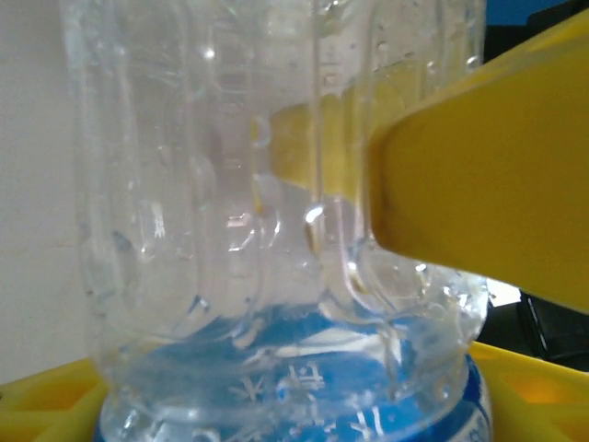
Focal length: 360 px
Input: between the spot at pixel x=11, y=201 and the spot at pixel x=489, y=376 which is further from camera
Output: The spot at pixel x=11, y=201
Input: Please report the distance between the lens and the spot at pixel x=575, y=384. Measure in inches.
Output: 2.6 in
Input: In this image, is the spot at pixel x=58, y=165 over 3 in away from the camera? True or false?
Output: True
Input: If I'm looking through this camera, how far away is the spot at pixel x=479, y=363 (inches)?
Output: 2.9 in
Input: closer to camera: the spot at pixel x=86, y=128 or the spot at pixel x=50, y=403?
Output: The spot at pixel x=50, y=403
